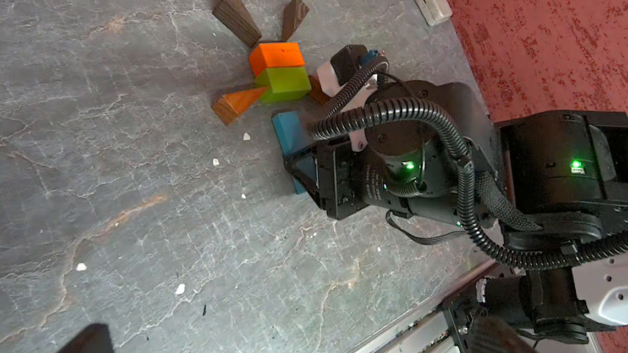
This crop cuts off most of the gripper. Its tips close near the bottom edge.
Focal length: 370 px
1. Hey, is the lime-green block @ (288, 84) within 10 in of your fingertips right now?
no
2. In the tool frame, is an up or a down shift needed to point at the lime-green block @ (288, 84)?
down
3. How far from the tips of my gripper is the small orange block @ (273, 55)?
14.5 in
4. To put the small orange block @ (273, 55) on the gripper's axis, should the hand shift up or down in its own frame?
down
